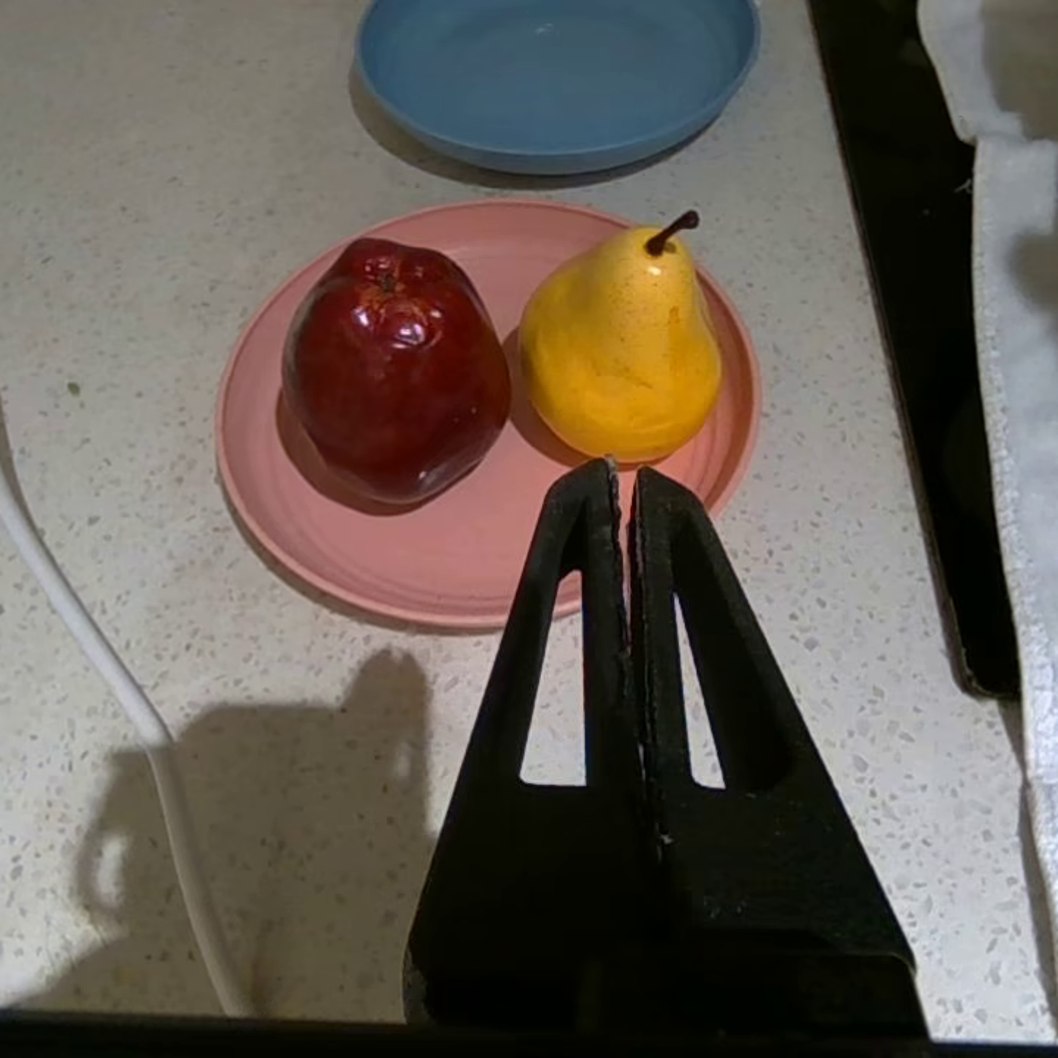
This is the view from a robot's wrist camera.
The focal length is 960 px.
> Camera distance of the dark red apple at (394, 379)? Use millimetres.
280 millimetres.
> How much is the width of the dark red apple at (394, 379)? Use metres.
0.066 metres.
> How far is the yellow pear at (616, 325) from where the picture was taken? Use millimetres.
290 millimetres.
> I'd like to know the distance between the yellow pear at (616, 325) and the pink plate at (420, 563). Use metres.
0.102 metres.
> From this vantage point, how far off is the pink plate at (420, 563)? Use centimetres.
32.5 centimetres.
